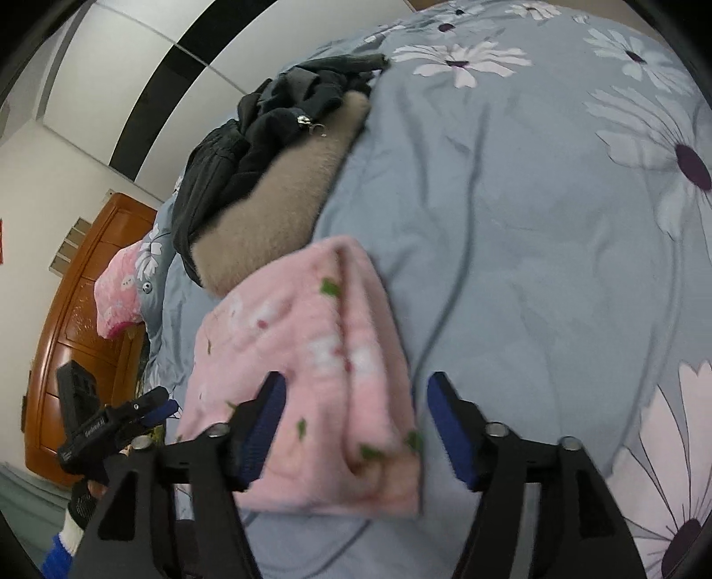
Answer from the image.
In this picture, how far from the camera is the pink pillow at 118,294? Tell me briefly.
About 634 mm from the camera.
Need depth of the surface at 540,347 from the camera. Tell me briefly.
I'd say 133 mm.
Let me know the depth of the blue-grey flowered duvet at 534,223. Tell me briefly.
About 152 mm.
